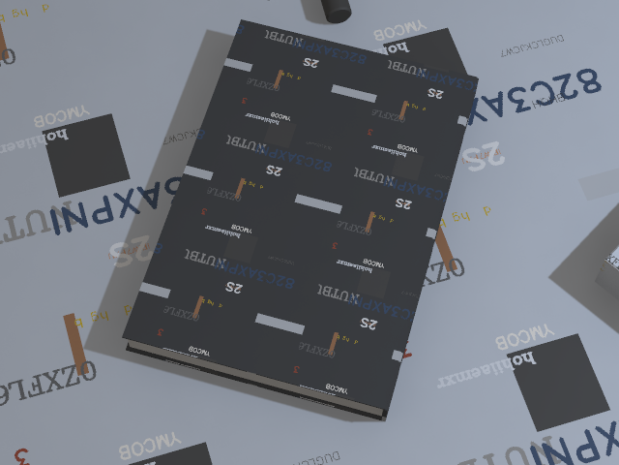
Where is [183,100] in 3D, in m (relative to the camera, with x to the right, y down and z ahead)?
(-0.069, -0.072, 0.758)

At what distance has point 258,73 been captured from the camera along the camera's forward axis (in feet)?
2.448

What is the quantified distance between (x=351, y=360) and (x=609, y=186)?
175 mm

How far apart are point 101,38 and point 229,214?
142 mm

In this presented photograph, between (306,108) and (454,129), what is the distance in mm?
79

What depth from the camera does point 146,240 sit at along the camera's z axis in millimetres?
720

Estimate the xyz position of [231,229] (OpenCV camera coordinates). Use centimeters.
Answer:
(-3.9, -0.2, 70.4)

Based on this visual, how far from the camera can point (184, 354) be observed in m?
0.674

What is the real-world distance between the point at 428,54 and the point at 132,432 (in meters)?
0.266

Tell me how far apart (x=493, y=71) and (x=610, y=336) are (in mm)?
165

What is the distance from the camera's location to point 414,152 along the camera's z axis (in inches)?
28.54

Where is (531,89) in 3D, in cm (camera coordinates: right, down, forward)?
(12.1, -7.8, 76.3)

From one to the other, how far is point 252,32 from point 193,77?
41 millimetres

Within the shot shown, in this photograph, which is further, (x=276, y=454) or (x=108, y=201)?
(x=108, y=201)

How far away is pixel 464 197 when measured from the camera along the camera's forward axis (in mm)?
733

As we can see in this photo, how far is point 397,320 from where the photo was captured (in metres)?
0.683

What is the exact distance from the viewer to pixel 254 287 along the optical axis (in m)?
0.690

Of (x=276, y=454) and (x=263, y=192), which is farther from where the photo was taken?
(x=263, y=192)

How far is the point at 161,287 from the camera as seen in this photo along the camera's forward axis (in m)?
0.689

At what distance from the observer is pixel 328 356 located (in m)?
0.674

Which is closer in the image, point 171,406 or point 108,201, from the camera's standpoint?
point 171,406
